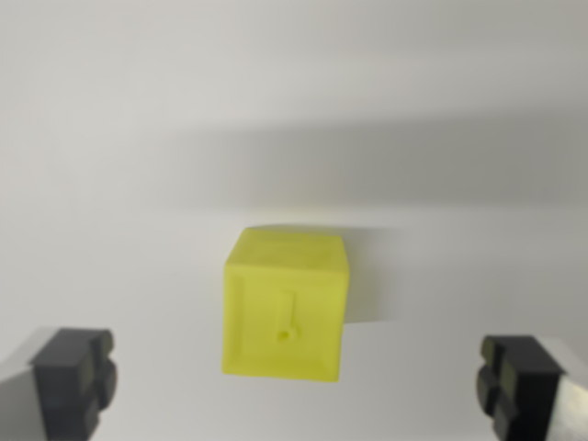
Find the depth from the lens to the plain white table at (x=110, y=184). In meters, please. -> About 0.243 meters from the camera.
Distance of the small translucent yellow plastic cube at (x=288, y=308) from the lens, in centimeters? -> Around 20.5 centimeters.
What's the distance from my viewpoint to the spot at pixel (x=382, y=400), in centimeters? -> 27.5 centimeters, roughly.
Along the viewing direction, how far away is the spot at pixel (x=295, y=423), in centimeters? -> It's about 28.1 centimeters away.
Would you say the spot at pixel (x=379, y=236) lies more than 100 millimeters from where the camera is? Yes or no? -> yes
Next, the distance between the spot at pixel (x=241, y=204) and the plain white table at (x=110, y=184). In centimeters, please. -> It comes to 6.8 centimeters.
